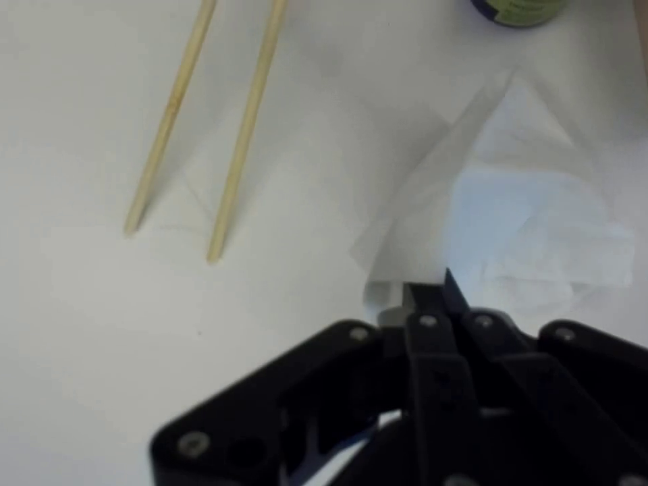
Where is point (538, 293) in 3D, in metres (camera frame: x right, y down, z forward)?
(0.095, 0.022, 0.216)

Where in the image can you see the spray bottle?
(520, 13)

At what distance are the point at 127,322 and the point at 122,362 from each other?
20 millimetres

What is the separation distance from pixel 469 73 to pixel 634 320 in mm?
141

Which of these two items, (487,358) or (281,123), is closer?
(487,358)

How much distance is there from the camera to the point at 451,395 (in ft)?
0.300

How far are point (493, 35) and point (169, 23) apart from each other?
0.150m

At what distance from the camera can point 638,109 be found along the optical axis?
226 millimetres

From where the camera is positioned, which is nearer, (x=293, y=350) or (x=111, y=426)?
(x=293, y=350)

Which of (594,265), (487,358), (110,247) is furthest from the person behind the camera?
(110,247)

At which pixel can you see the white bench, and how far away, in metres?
(36, 378), 0.249 metres

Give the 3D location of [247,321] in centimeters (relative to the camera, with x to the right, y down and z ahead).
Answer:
(-3.7, 3.8, 24.2)

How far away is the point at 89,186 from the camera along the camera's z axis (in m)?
0.240

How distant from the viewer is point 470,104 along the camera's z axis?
0.676 feet

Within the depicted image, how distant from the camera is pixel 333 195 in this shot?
0.235 m

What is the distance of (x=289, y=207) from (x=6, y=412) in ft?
0.574

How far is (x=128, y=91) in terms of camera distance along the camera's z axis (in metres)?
0.235

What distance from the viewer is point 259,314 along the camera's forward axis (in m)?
0.241

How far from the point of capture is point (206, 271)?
0.241 metres
